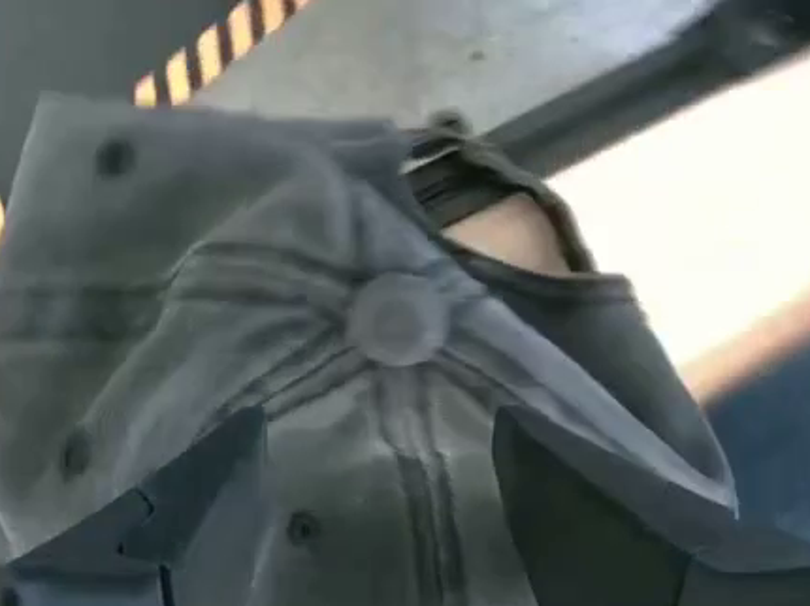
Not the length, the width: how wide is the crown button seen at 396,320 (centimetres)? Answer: approximately 2.0 cm
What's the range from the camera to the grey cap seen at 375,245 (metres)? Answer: approximately 0.131 m
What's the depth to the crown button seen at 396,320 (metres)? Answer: approximately 0.125 m
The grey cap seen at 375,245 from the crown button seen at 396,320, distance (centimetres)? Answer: approximately 1.8 cm
